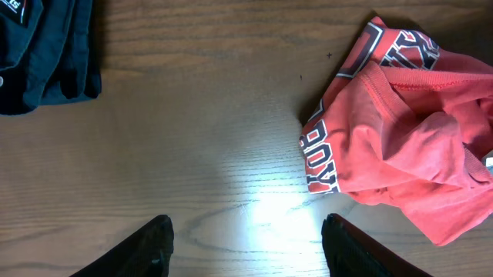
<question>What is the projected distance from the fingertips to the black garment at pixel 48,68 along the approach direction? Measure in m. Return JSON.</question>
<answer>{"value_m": 0.17}</answer>
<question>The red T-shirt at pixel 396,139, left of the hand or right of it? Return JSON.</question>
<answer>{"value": "right"}</answer>
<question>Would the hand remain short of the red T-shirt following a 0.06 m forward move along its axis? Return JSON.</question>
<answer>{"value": true}</answer>
